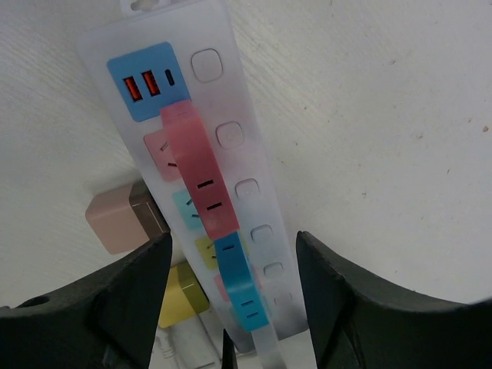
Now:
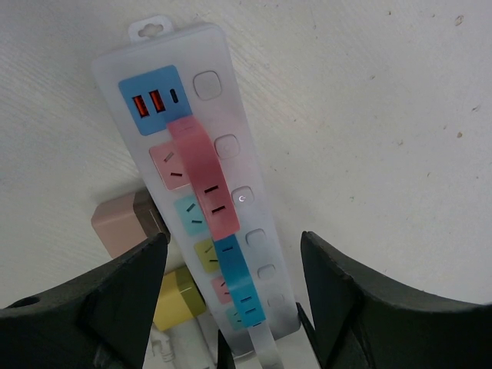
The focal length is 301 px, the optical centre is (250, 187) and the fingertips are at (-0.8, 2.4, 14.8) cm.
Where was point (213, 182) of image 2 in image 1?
[207, 175]
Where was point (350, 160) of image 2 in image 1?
[363, 153]
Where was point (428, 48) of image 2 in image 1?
[457, 29]
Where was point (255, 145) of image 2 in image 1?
[261, 135]
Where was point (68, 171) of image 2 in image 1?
[59, 158]
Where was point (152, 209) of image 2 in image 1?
[150, 202]
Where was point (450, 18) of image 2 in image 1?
out of view
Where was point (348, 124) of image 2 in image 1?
[363, 113]
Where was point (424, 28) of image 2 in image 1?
[455, 7]
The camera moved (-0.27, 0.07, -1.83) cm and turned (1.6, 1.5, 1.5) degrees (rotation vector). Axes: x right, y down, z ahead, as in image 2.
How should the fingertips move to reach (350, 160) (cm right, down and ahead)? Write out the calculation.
In image 1: (363, 153)
Lens distortion: small
With the camera's turn undone = (363, 153) rotated by (-1.6, -1.5, -1.5) degrees = (353, 159)
Shift in x = 353 - 350 = 3 px, too small to triangulate
Depth by eye ≈ 27.3 cm
Right of the camera = (x - centre x) × depth / focal length = (350 - 250) × 27.3 / 301 = 9.1 cm
Down from the camera = (y - centre y) × depth / focal length = (160 - 187) × 27.3 / 301 = -2.4 cm
From the fingertips = (right, down, depth) - fingertips = (9.1, -2.4, 27.3) - (-0.8, 2.4, 14.8) = (9.9, -4.8, 12.5) cm
Would the fingertips close on that exact spot? no
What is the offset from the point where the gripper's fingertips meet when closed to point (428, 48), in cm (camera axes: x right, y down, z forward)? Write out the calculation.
In image 1: (457, 29)
Lens distortion: small
With the camera's turn undone = (457, 29) rotated by (-1.6, -1.5, -1.5) degrees = (439, 37)
Shift in x = 439 - 428 = 11 px
Pixels from centre = 439 - 250 = 189 px
Depth = (focal length × move right - pixels from centre × move ahead) / shift = (301 × (-0.27) - 189 × (-1.83)) / 11 = (-81.27 - (-345.87)) / 11 = 264.6 / 11 = 24.1 cm
Right of the camera ≈ 14.5 cm
Down from the camera ≈ -11.3 cm
From the fingertips = (right, down, depth) - fingertips = (14.5, -11.3, 24.1) - (-0.8, 2.4, 14.8) = (15.3, -13.7, 9.3) cm
Would the fingertips close on that exact spot? no
